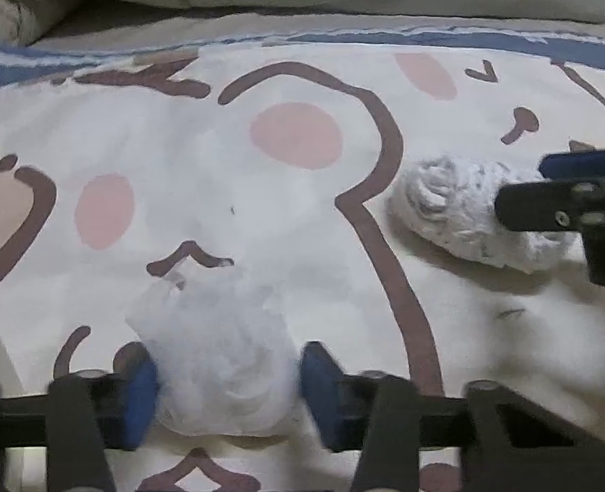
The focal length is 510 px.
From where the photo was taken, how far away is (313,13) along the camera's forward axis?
1.504ft

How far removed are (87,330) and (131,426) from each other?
95 millimetres

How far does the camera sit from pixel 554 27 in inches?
18.77

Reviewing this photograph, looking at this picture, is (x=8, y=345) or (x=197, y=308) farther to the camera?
(x=8, y=345)

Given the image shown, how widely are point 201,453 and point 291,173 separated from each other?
14.2cm

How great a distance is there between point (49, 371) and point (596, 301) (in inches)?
9.34

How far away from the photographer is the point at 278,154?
0.254 metres

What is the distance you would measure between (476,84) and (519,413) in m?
0.265

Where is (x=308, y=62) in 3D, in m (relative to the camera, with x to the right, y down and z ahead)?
(0.006, -0.110, 0.293)

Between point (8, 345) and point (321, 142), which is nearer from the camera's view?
point (8, 345)

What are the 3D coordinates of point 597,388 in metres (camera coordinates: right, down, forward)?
(0.122, 0.057, 0.177)

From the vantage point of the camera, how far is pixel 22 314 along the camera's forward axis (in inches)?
7.33

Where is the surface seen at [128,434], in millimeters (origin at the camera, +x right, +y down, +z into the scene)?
(-37, 42, 102)

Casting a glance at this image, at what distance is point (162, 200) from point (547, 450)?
0.203m

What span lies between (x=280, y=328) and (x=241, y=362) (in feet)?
0.055

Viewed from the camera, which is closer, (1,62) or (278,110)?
(278,110)

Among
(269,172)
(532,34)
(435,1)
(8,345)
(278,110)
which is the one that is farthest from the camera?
(435,1)

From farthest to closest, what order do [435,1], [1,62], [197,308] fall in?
[435,1]
[1,62]
[197,308]

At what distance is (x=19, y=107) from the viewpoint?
0.881 ft

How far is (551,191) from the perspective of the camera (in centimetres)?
15.7

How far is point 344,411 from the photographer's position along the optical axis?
0.107 m

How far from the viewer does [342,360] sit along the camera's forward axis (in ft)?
0.610

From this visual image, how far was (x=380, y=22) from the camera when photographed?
44.0 cm
